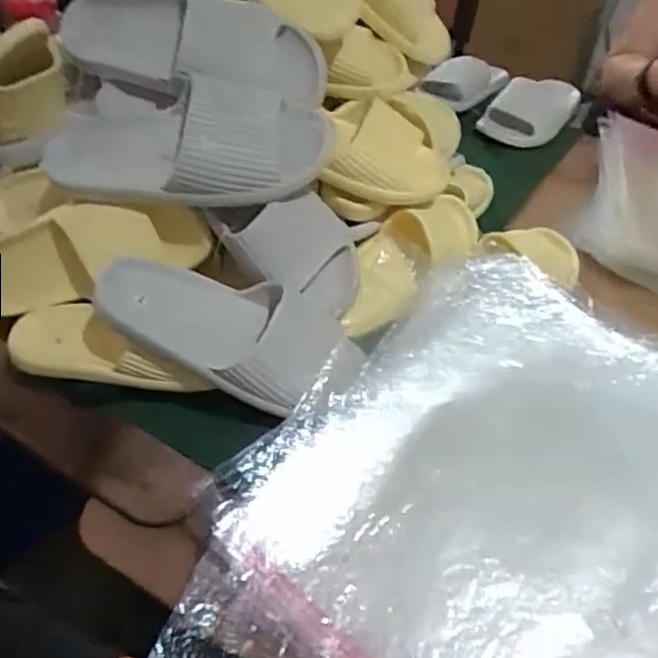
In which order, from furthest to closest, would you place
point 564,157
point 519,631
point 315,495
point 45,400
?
point 564,157 → point 45,400 → point 315,495 → point 519,631

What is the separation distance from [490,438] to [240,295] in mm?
262

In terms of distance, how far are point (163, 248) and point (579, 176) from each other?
2.139 ft

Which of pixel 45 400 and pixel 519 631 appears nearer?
pixel 519 631

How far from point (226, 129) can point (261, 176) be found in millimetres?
62

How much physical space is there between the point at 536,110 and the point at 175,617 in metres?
0.907

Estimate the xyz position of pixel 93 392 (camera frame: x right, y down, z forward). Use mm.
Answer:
(-234, 63, 649)

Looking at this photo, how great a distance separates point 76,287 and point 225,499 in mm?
295

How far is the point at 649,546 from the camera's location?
1.602ft

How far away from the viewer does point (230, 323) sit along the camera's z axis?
58.9 centimetres

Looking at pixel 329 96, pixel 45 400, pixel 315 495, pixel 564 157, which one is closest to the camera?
pixel 315 495

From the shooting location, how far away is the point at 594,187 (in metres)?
0.945

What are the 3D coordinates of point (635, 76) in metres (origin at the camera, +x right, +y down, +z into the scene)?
(0.548, -0.451, 1.167)

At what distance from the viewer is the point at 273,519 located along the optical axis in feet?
1.644

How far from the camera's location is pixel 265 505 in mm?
504

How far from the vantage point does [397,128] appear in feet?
2.334

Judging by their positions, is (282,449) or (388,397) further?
(388,397)

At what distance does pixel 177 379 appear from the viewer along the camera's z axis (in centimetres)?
60.7

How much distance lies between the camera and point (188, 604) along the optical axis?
0.515 metres

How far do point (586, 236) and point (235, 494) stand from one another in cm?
61.1

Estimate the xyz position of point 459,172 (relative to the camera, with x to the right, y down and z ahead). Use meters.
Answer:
(0.174, -0.209, 0.874)

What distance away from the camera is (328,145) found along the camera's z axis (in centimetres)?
61.6

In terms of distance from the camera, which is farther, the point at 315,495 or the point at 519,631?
the point at 315,495
